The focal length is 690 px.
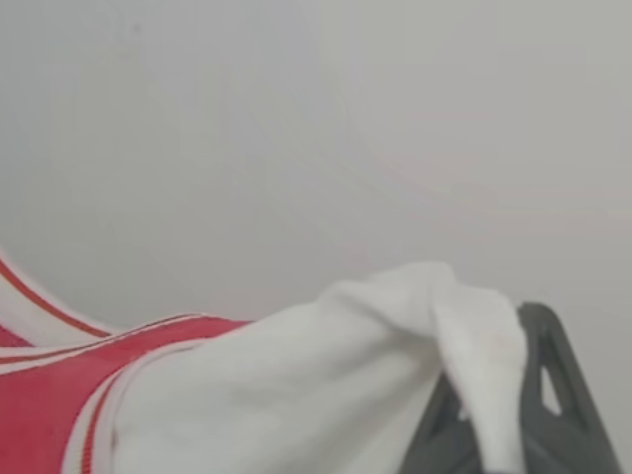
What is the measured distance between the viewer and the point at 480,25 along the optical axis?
43.8 cm

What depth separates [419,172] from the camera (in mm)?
503

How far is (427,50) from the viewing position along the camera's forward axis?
0.46 meters

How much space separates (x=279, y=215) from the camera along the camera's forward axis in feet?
1.83

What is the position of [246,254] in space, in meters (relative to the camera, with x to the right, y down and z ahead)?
(-0.051, 0.013, 0.575)

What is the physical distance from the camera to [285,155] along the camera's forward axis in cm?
53.7

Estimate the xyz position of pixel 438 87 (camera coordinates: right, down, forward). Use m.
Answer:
(0.083, -0.103, 0.469)

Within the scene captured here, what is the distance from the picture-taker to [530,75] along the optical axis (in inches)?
17.24

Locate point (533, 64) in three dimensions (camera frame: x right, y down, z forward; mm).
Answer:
(140, -113, 433)

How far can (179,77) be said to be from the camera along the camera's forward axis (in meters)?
0.55

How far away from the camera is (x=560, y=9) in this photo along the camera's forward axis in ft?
1.34

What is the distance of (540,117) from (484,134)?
43 mm

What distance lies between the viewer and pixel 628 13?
0.39 meters

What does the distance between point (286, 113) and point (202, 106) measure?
6.6 cm

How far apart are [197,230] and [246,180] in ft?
0.20
